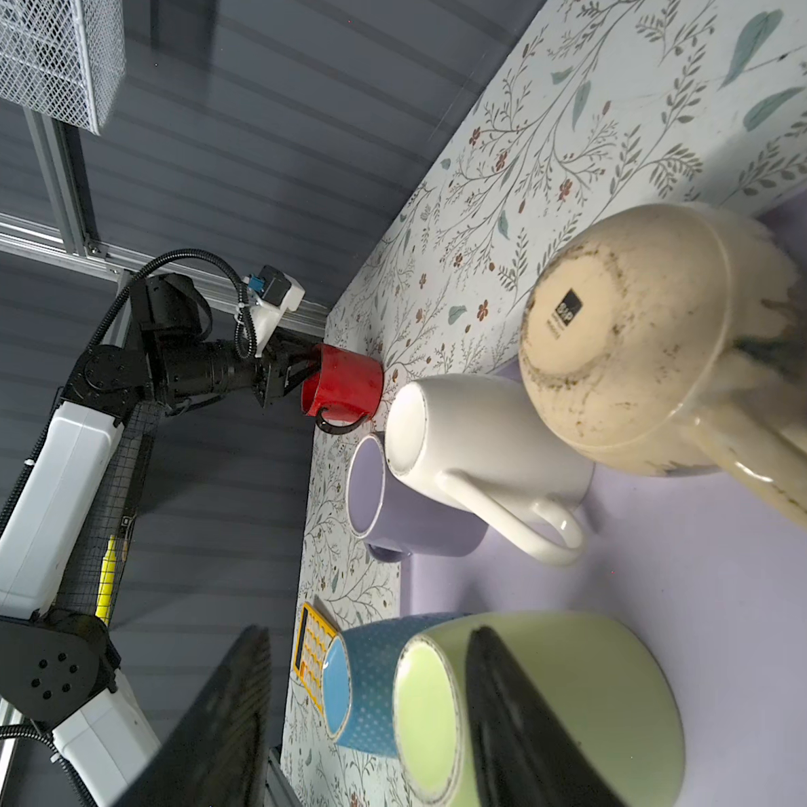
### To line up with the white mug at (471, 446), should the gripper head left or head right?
right

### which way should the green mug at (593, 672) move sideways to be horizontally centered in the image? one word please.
left

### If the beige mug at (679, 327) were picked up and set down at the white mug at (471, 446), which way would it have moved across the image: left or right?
left

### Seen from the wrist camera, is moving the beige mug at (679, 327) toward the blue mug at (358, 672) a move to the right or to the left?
left

